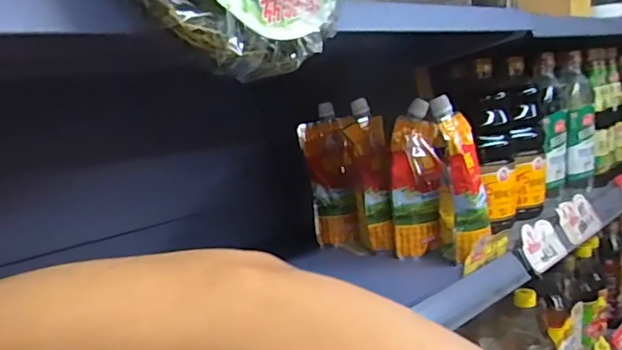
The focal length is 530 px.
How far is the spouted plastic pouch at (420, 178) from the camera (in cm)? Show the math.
Endpoints: (417, 98), (416, 257)
Real size: about 21.5 cm
Size in pixels = sqrt((417 - 416)^2 + (257 - 98)^2) = 159 px
Depth = focal length * real size / size in pixels = 530 * 21.5 / 159 = 71.7 cm
